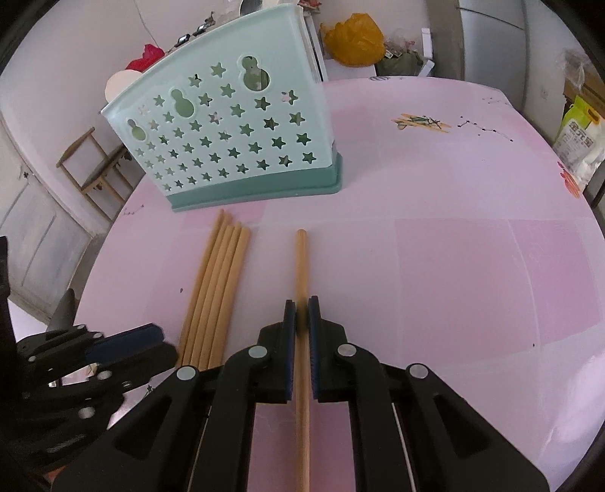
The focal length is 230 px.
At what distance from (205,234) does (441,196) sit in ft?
0.617

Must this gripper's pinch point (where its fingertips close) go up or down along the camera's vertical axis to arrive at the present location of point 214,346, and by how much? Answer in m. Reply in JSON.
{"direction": "down", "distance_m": 0.021}

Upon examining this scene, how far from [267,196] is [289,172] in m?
0.031

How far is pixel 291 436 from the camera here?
0.288 ft

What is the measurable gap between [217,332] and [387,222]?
0.417 ft

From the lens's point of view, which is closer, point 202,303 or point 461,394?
point 461,394

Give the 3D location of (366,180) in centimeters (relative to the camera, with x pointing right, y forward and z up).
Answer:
(5.2, 17.1, 5.4)

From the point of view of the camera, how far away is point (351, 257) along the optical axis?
0.450 feet

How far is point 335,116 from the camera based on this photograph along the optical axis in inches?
9.84

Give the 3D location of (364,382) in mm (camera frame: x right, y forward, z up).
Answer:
(20, 62, -41)

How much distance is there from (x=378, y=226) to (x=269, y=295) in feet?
0.267

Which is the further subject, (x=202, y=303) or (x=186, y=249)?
(x=186, y=249)

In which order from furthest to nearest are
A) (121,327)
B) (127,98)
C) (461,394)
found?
(121,327)
(127,98)
(461,394)

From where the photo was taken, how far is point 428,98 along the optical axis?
0.236 m

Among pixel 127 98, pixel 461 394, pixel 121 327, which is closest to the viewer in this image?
pixel 461 394

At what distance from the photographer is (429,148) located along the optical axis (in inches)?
6.89

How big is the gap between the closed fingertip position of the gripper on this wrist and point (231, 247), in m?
0.074

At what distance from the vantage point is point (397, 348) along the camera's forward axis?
10.0 cm

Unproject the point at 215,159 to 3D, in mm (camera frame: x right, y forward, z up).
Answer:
(-65, 161, 69)

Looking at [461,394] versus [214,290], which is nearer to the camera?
[461,394]

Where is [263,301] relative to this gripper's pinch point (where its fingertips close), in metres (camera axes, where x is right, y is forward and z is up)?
(-0.023, 0.007, 0.006)

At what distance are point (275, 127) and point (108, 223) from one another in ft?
5.938

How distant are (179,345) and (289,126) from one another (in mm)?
158

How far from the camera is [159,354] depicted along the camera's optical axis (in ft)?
0.370

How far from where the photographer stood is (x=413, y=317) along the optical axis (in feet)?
0.349

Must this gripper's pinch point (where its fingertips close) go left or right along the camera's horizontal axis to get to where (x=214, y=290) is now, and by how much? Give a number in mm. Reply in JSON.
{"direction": "left", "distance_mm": 59}

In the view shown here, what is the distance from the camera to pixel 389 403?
0.173 ft
